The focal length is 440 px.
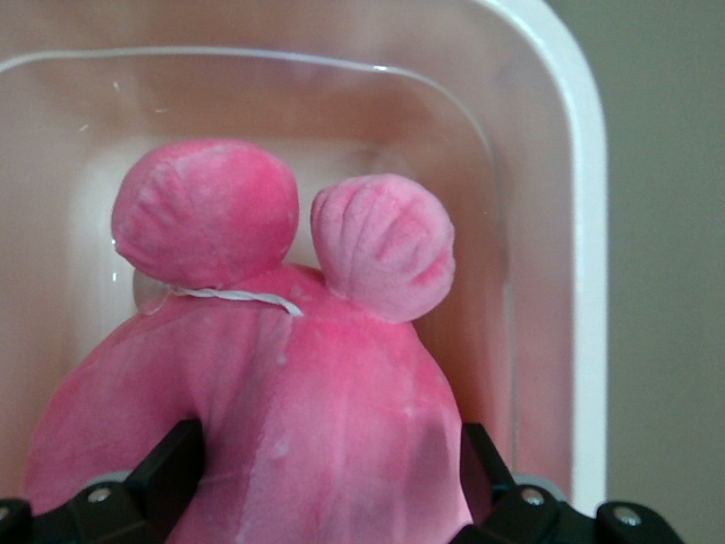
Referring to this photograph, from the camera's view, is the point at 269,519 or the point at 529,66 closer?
the point at 269,519

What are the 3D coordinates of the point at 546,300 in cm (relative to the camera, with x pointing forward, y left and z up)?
(15.7, -6.5, -1.0)

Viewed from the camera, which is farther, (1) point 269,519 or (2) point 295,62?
(2) point 295,62

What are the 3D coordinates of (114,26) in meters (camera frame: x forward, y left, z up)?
(0.177, 0.102, 0.101)

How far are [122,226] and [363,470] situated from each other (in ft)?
0.38

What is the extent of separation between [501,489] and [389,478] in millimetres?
40

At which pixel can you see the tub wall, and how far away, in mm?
(578, 227), 143 mm

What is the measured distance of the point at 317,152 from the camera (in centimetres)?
26.0

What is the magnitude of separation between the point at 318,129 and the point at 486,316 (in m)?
0.14

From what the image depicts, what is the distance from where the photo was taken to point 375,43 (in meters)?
0.18

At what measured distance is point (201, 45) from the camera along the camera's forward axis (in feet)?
0.62

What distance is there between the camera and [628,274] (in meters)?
0.29

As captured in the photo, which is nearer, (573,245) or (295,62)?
(573,245)

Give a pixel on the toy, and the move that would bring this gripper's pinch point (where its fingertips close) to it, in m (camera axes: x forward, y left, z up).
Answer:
(317,398), offset (-0.022, 0.005, 0.019)

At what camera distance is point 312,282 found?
17.3 cm

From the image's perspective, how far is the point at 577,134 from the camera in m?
0.14

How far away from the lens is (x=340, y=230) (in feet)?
0.52

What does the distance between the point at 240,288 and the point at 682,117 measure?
0.31 m

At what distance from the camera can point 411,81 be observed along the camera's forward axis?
203 mm
